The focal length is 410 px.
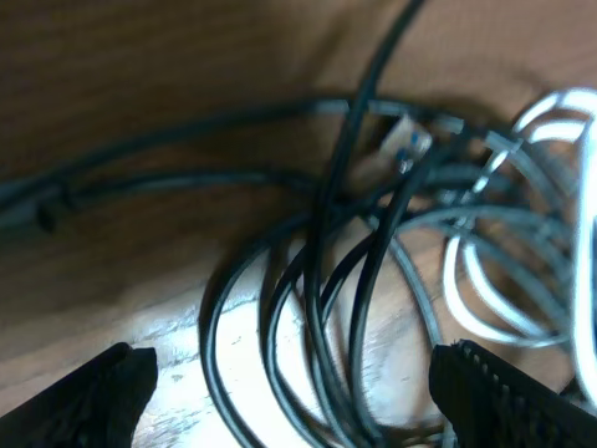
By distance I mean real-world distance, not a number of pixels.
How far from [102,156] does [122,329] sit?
0.050 m

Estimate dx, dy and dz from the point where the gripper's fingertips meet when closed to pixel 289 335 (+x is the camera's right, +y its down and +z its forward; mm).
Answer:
(-1, 2, 35)

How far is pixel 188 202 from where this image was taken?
0.114 m

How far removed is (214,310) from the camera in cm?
12.0

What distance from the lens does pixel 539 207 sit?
146 mm

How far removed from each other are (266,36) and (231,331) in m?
0.087

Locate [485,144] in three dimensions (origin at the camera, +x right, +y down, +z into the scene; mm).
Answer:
(62, -26, 134)

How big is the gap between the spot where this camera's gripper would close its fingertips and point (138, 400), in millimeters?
40

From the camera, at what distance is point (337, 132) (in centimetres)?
12.1

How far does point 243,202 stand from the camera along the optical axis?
0.387ft

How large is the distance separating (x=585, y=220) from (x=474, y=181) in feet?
0.150

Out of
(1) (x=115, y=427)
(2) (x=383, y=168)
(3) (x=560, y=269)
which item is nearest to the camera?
(1) (x=115, y=427)

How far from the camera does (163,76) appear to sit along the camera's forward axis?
10.6 cm

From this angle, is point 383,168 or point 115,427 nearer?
point 115,427

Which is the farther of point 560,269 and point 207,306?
point 560,269

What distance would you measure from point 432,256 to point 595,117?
0.255 ft

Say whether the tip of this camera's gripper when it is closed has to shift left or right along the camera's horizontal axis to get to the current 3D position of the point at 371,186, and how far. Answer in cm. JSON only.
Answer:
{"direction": "right", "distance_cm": 2.5}

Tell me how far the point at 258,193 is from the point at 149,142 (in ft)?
0.107

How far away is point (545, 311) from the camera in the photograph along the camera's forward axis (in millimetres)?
156

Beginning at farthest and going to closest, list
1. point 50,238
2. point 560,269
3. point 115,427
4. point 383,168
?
point 560,269 → point 383,168 → point 50,238 → point 115,427

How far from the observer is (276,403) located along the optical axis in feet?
0.439

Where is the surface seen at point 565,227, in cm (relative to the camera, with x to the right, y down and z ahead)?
(9.7, 0.1, 14.7)

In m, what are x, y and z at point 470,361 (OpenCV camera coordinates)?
(0.034, 0.028, 0.081)

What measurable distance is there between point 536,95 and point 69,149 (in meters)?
0.146

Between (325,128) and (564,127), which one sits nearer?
(325,128)

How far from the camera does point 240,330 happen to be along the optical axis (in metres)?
0.125

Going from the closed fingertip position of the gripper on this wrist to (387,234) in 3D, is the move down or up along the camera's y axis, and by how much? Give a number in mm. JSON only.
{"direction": "up", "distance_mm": 31}
